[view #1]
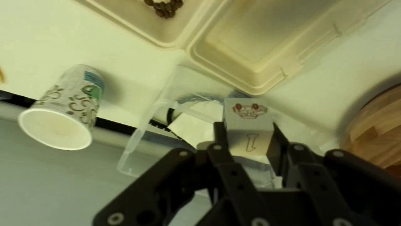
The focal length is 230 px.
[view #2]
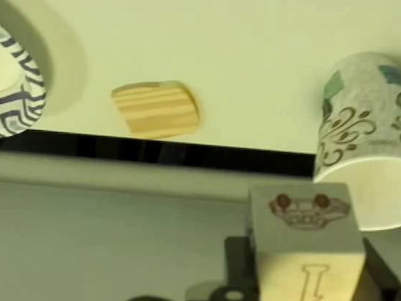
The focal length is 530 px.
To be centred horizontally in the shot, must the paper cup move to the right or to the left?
left

